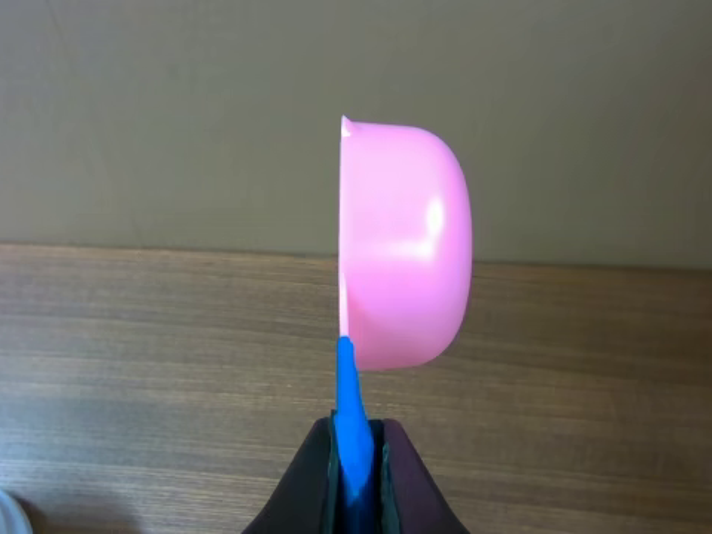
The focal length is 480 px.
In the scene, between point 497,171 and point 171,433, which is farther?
point 497,171

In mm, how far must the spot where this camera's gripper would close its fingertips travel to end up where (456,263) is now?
46

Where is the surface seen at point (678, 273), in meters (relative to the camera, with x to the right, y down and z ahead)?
(0.351, 0.007, 0.515)

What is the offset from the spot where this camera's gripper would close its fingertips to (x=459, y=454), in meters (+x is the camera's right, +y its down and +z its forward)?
(0.081, 0.114, 0.284)

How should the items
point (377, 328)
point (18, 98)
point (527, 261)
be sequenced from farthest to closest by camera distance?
point (527, 261) > point (18, 98) > point (377, 328)

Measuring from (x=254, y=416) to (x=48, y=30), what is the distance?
33.9cm

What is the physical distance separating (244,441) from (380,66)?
0.314 metres

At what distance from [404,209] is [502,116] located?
328 mm

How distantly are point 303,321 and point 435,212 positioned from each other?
0.367 m

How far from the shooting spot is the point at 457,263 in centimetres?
11.3

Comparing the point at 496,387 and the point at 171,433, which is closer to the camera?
the point at 171,433

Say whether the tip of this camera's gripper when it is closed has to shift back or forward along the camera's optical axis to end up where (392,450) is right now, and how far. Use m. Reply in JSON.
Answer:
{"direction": "back", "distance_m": 0.019}

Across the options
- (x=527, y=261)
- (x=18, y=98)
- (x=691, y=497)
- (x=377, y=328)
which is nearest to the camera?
(x=377, y=328)

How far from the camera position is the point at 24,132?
42.8 centimetres

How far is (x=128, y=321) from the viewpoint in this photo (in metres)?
0.460

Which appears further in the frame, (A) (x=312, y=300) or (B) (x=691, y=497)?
(A) (x=312, y=300)

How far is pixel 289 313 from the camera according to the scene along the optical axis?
1.542 ft

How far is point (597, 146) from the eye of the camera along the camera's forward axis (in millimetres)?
415

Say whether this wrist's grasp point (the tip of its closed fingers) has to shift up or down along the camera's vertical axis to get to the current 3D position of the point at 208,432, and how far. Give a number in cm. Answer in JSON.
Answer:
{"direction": "down", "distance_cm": 9.9}

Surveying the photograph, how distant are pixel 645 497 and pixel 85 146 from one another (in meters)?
0.551

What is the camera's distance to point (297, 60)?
0.370 meters

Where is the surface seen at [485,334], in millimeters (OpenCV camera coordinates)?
(124, 64, 458)

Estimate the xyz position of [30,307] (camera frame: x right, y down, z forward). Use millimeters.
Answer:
(-318, 40, 469)

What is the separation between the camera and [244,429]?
0.390m

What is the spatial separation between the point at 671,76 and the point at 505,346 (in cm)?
25.9

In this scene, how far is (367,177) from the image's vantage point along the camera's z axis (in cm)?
11.3

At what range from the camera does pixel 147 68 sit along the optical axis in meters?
0.381
